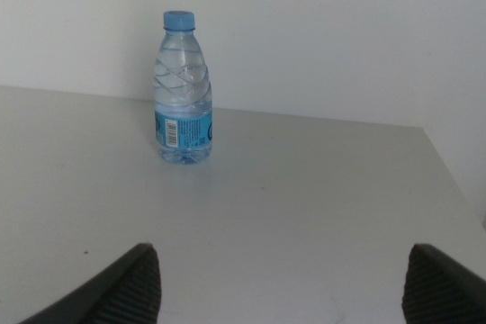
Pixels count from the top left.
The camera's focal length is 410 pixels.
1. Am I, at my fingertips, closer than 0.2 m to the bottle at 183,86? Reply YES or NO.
NO
